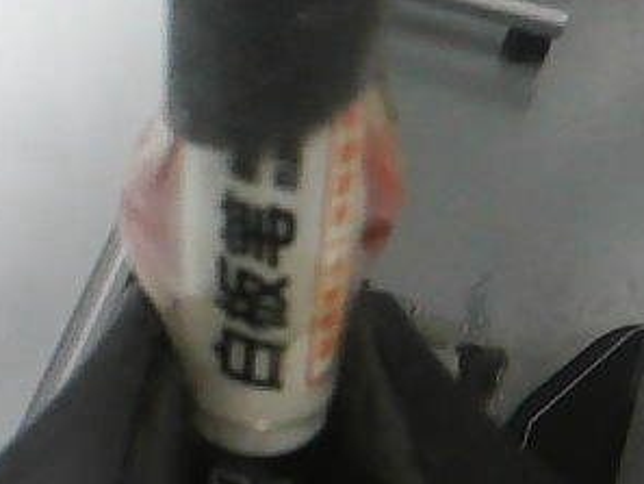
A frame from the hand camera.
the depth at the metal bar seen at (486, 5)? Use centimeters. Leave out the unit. 134.0
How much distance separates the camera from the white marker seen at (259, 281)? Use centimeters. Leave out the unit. 10.0
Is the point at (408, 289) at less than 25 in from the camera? no
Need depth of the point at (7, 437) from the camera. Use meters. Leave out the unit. 0.435
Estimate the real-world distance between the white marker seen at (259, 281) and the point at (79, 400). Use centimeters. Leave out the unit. 1.9
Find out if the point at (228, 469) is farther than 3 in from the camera yes
